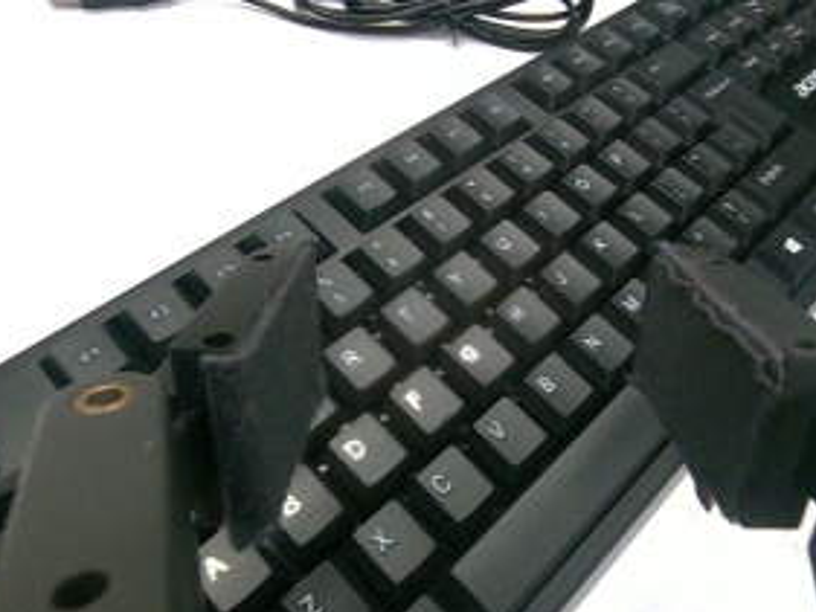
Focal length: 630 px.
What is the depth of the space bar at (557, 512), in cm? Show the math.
Physical span ~ 1.5 cm
Edge pixels: (532, 488), (583, 536)
Span in pixels = sqrt((583 - 532)**2 + (536 - 488)**2) = 70 px
Depth = focal length * physical span / span in pixels = 630 * 1.5 / 70 = 13.5 cm
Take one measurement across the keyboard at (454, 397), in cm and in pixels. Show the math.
Physical span ~ 13.2 cm
Edge pixels: (327, 177), (571, 600)
Span in pixels = sqrt((571 - 327)**2 + (600 - 177)**2) = 488 px
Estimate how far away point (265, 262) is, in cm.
10.0
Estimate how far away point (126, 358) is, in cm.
14.6
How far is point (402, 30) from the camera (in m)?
0.258
